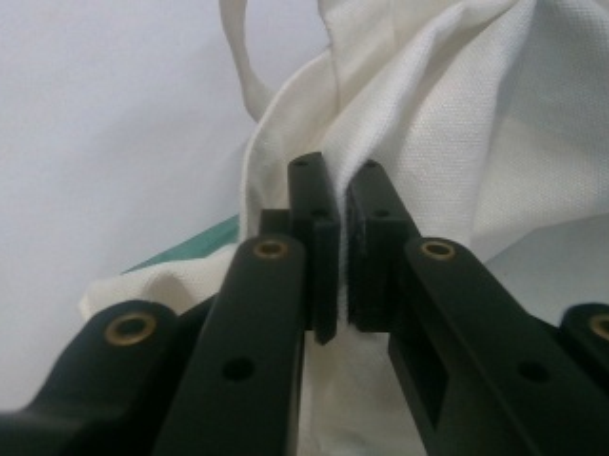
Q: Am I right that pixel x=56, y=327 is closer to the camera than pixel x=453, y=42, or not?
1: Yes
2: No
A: 2
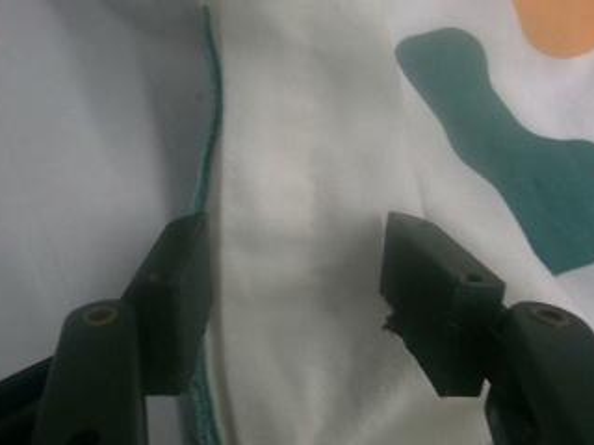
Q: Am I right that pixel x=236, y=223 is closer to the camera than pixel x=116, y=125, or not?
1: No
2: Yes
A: 2
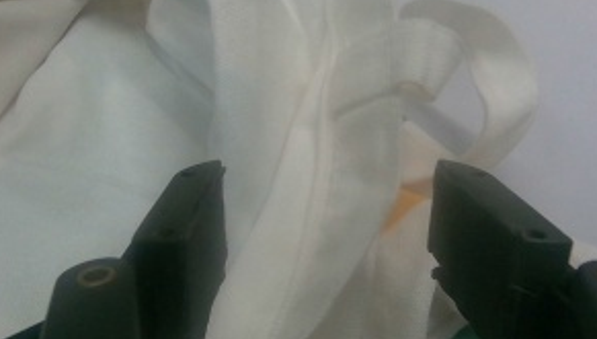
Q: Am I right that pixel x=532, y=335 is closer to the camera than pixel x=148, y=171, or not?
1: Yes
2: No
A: 1
